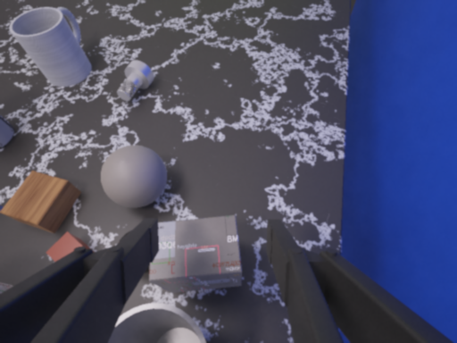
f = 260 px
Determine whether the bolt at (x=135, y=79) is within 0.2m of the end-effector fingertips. No.
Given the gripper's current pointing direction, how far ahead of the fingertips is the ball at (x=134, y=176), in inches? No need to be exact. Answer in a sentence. The along-axis distance from the fingertips to the ball at (x=134, y=176) works out to 4in.
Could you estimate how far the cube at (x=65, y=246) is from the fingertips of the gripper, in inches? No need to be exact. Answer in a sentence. The cube at (x=65, y=246) lies roughly 7in from the fingertips.
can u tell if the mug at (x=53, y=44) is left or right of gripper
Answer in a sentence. To grasp the mug at (x=53, y=44), the jaws have to slide left.
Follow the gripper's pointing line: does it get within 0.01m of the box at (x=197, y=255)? No.
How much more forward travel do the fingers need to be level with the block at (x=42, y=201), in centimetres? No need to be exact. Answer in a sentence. Moving straight along its axis, the tool tip reaches the level of the block at (x=42, y=201) after 11cm.
